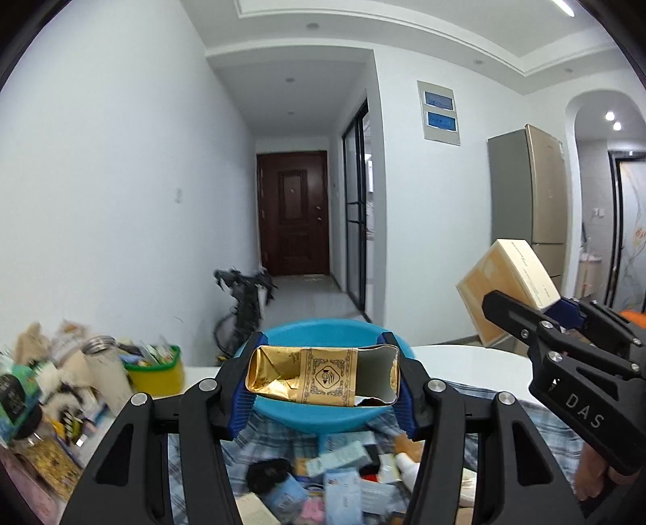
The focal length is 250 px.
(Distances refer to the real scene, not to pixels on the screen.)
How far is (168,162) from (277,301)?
2.412m

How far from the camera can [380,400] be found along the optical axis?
0.075m

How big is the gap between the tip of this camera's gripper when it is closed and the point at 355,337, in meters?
0.461

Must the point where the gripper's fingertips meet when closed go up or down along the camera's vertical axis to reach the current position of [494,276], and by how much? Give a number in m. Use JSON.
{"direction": "up", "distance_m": 0.032}

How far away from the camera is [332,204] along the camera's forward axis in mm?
3888

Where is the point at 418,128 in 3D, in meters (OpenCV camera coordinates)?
(0.665, -1.004, 1.430)

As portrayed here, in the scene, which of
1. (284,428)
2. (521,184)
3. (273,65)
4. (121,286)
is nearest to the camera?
(284,428)

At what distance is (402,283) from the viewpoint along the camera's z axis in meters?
1.681

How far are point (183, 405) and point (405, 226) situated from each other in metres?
1.678

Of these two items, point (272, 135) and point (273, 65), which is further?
point (272, 135)

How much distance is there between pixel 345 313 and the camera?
276.3 centimetres

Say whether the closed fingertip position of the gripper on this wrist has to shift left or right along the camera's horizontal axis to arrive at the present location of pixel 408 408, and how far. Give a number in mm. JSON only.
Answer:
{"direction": "right", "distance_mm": 28}

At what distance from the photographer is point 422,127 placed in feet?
4.684

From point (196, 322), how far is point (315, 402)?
155.1 cm

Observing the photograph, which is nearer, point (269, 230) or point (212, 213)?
point (212, 213)

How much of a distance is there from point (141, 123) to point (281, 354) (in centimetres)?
116.5

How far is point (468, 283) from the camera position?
0.138 m

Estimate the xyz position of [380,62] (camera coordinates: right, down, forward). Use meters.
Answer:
(0.416, -1.525, 1.286)

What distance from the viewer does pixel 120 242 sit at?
0.680 meters

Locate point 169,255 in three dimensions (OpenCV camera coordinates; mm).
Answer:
(-780, -85, 1086)

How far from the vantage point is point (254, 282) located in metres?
1.163

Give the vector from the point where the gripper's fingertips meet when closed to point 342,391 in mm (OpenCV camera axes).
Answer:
(7, 3, -57)

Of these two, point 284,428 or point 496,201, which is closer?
point 284,428

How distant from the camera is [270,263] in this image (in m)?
4.241

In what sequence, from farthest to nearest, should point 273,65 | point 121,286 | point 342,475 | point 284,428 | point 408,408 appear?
point 273,65 > point 121,286 > point 284,428 > point 342,475 > point 408,408

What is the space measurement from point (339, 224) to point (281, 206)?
1.144 m

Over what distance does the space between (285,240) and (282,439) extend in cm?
396.7
